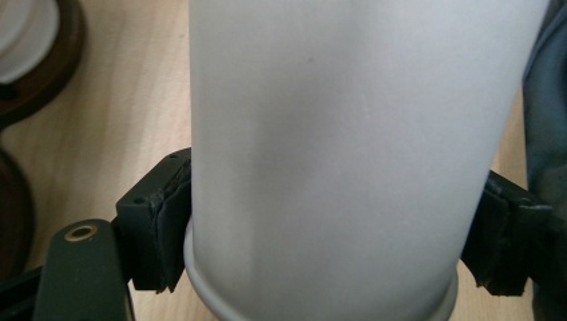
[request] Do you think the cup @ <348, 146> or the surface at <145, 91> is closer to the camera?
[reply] cup @ <348, 146>
